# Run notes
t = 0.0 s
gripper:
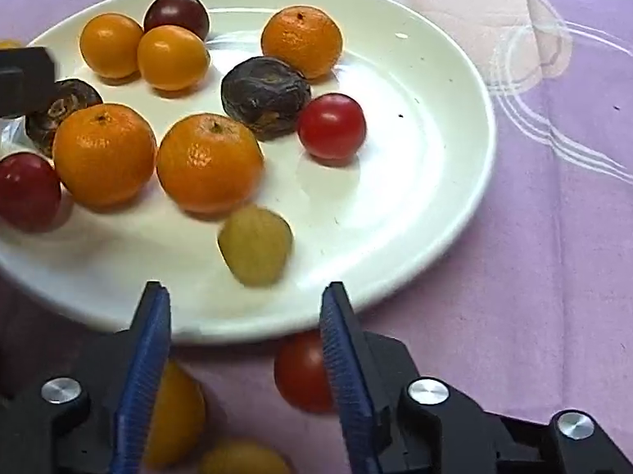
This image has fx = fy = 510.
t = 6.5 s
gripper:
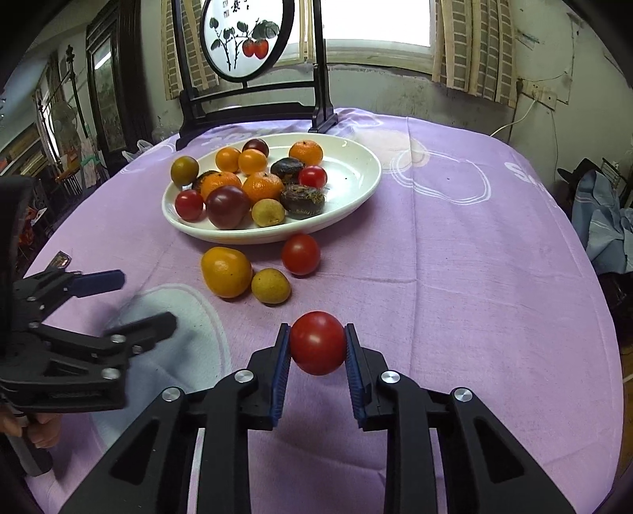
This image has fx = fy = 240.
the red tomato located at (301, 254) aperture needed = 0.031 m
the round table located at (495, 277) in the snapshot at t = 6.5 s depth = 0.175 m
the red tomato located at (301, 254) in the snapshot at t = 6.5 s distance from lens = 0.180 m
